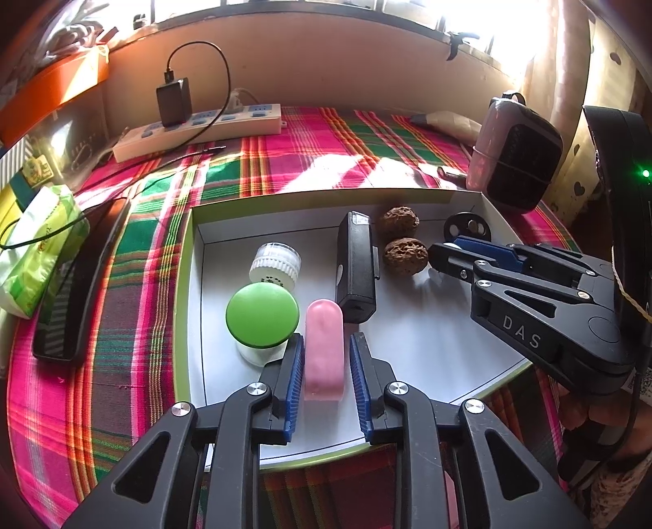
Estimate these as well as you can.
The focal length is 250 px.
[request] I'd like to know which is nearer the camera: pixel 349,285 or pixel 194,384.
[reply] pixel 194,384
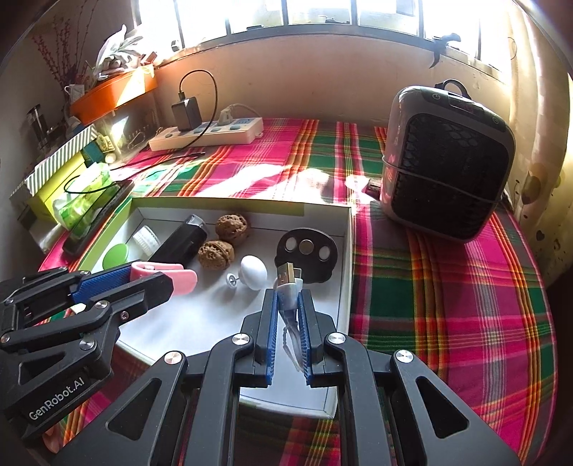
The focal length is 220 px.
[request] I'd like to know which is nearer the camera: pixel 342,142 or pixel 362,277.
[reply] pixel 362,277
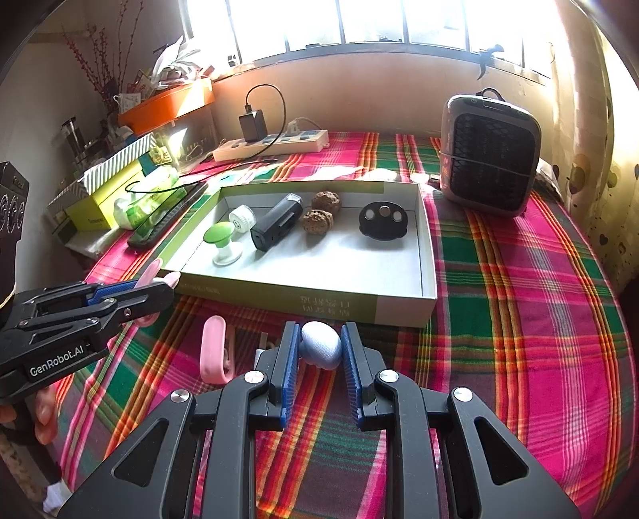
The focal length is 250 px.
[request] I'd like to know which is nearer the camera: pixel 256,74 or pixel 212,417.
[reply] pixel 212,417
